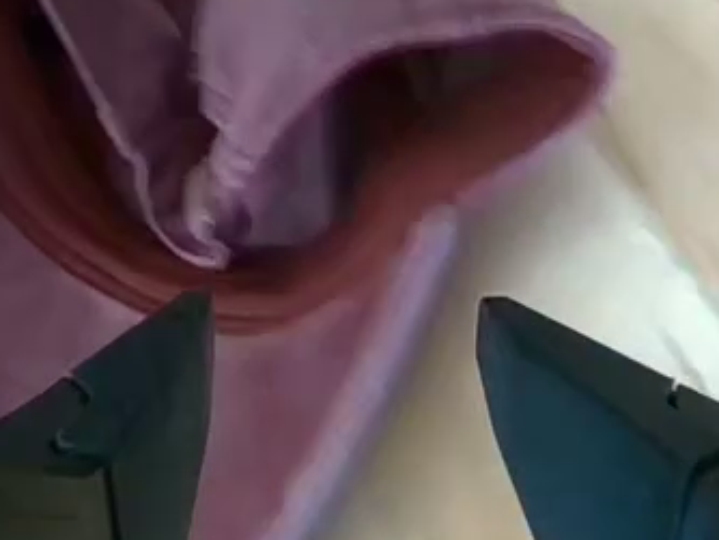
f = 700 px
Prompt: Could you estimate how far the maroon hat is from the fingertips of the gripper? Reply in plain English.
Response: My estimate: 60 millimetres.

